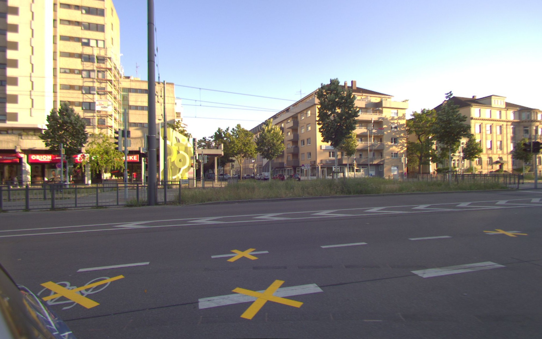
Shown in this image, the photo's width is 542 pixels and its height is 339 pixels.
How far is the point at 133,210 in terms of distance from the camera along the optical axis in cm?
1045

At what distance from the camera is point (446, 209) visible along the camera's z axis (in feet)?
31.4

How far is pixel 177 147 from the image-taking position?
138ft

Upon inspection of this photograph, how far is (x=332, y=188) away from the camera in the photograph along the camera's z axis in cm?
1488

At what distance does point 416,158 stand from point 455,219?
63123mm

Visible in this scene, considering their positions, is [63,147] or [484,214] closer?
[484,214]

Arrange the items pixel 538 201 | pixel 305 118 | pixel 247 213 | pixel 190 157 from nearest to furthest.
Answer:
pixel 247 213 → pixel 538 201 → pixel 190 157 → pixel 305 118

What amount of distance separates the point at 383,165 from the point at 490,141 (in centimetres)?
3304

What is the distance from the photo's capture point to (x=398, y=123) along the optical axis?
187ft

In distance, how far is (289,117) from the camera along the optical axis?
64608 mm

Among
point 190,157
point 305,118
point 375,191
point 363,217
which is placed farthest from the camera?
point 305,118

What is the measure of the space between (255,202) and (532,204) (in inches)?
413

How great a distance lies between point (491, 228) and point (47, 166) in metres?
54.4

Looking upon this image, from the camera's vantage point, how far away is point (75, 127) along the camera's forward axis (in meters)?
21.9

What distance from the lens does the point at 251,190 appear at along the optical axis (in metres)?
13.8

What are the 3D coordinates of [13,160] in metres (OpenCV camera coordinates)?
(-33.16, -1.02, 36.91)

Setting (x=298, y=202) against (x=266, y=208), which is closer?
(x=266, y=208)

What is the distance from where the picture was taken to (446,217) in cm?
805

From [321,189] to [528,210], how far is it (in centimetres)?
801

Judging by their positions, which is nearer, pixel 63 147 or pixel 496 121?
pixel 63 147

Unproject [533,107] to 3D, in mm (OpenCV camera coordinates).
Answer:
(65534, -14480, 69072)

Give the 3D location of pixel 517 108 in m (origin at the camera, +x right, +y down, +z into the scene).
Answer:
(62.05, -14.46, 69.70)

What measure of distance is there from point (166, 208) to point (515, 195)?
16.4m
